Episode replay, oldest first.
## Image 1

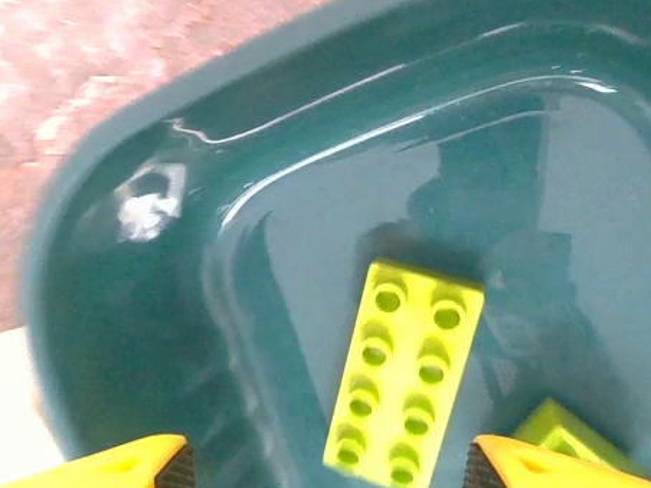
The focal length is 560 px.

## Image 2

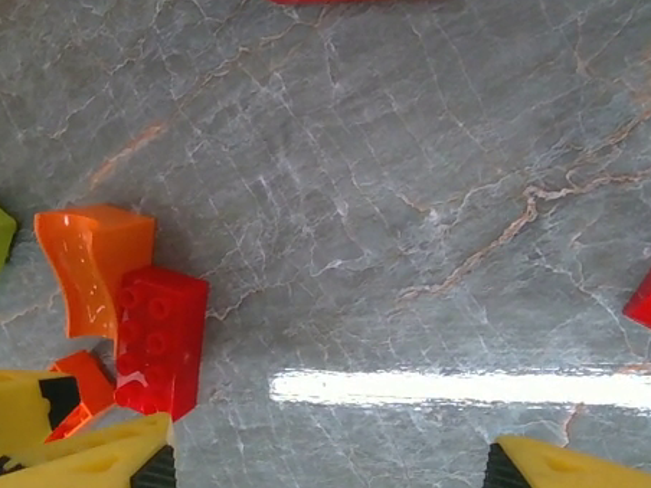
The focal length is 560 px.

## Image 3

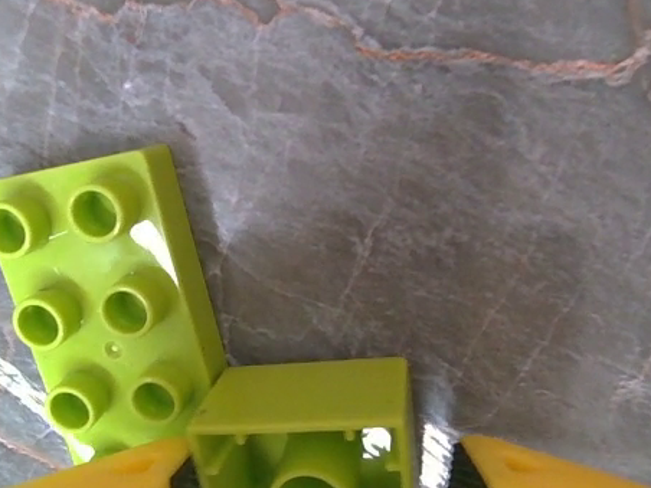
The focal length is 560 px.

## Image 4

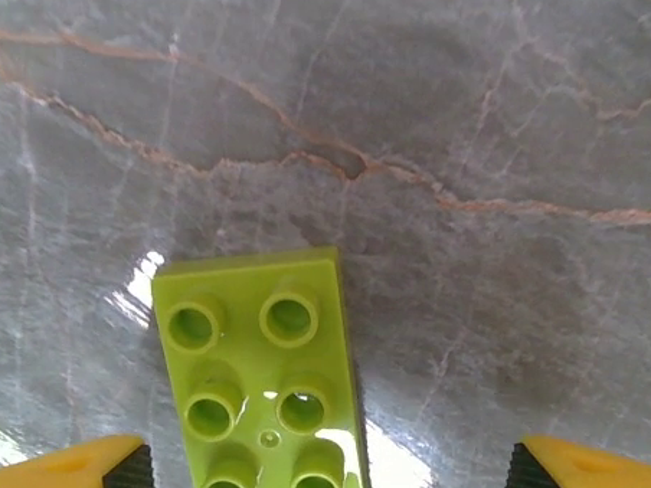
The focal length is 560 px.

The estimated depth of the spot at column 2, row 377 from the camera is 11.2 cm.
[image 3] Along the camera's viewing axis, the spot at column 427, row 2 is 8.2 cm out.
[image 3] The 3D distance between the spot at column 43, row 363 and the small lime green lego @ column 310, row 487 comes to 5.1 cm.
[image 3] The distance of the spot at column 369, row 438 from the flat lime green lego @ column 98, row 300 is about 5.2 cm.
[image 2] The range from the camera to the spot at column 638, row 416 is 18.7 cm.
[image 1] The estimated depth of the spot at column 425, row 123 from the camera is 14.8 cm.
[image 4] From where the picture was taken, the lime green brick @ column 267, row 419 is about 9.8 cm away.
